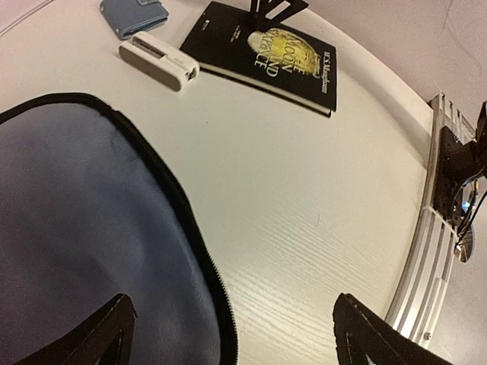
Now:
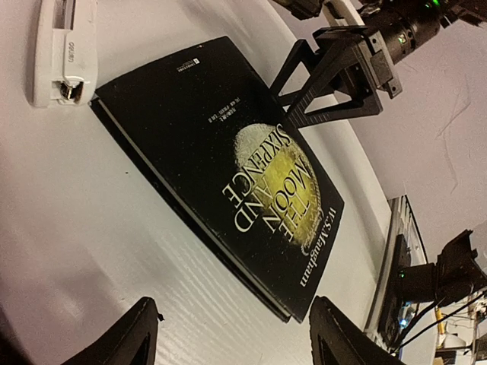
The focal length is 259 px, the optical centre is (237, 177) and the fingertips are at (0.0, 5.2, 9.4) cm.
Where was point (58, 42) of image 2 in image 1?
[169, 61]
